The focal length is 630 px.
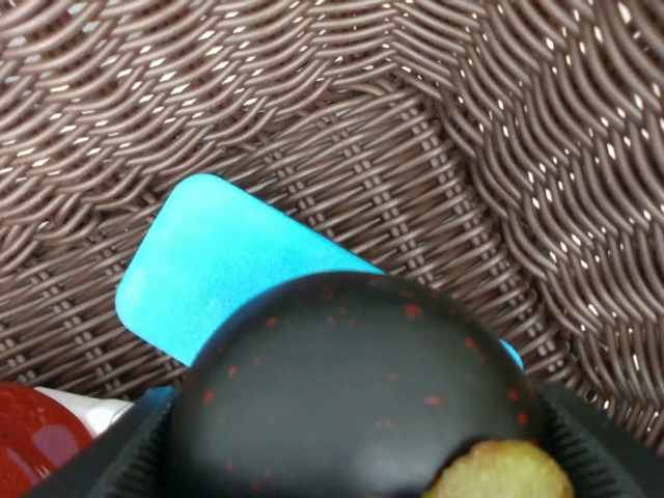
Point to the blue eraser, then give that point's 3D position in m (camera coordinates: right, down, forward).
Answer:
(218,270), at (-0.032, 0.007, 0.183)

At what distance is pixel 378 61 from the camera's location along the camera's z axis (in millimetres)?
192

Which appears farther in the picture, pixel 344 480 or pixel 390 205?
pixel 390 205

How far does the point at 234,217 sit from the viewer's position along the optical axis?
18.4cm

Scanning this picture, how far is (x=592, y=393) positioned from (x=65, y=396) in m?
0.157

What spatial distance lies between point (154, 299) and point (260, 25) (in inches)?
3.24

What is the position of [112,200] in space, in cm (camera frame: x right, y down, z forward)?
(-6.8, -1.4, 19.8)

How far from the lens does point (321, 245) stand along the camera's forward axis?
183 mm

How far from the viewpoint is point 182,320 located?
183mm

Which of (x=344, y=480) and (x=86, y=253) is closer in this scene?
(x=344, y=480)

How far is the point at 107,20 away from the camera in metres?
0.145

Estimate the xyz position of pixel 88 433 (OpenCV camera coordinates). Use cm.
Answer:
(-6.6, 5.1, 17.5)

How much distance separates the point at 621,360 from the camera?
0.568 ft

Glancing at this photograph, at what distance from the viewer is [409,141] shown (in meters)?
0.198

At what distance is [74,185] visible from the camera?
186 millimetres

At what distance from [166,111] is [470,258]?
0.101 metres

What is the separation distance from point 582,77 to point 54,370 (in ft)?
0.571

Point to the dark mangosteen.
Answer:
[352, 395]
